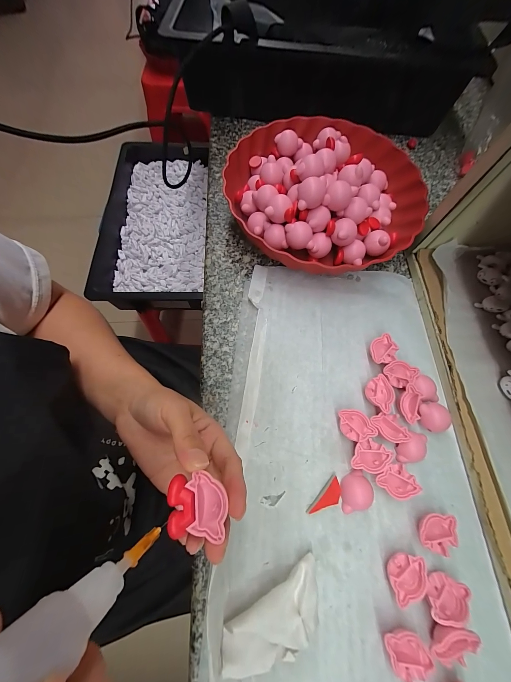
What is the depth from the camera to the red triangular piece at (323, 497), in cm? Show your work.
Opposite edges: (336, 475), (308, 514)
Actual span across the view ≈ 4.2 cm
Span in pixels = √((336 - 308)² + (514 - 475)²) = 48 px
Focal length ≈ 240 px
Distance = focal length · actual span / span in pixels = 240 · 4.2 / 48 = 21.0 cm
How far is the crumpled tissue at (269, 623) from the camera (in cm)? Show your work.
Opposite edges: (221, 675), (317, 593)
Actual span across the view ≈ 9.5 cm
Span in pixels = √((317 - 221)² + (675 - 593)²) = 126 px
Distance = focal length · actual span / span in pixels = 240 · 9.5 / 126 = 18.1 cm
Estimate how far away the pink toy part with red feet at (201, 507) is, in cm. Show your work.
Opposite edges: (199, 471), (199, 537)
Actual span across the view ≈ 3.9 cm
Span in pixels = 537 - 471 = 66 px
Distance = focal length · actual span / span in pixels = 240 · 3.9 / 66 = 14.2 cm
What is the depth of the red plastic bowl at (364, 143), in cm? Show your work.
Opposite edges: (223, 193), (428, 193)
Actual span across the view ≈ 25.6 cm
Span in pixels = 428 - 223 = 205 px
Distance = focal length · actual span / span in pixels = 240 · 25.6 / 205 = 30.0 cm
